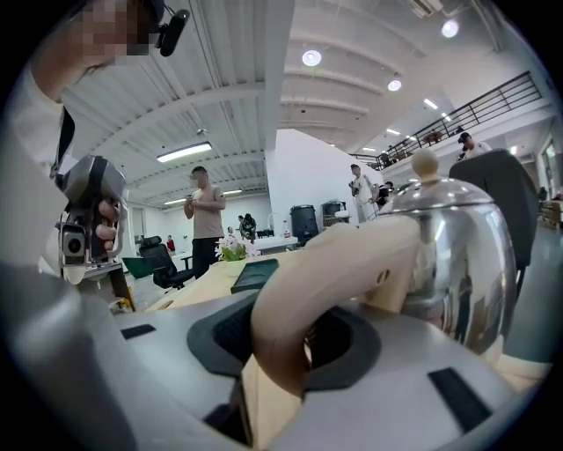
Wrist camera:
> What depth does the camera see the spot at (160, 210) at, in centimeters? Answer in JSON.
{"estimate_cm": 475.0}
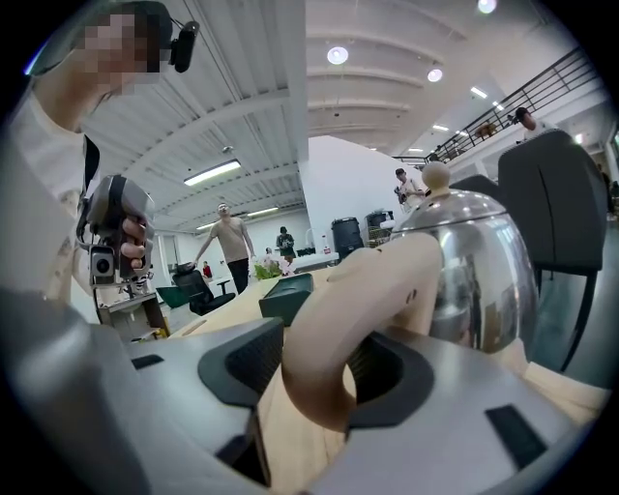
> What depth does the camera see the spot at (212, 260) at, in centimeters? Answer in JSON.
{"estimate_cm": 548.6}
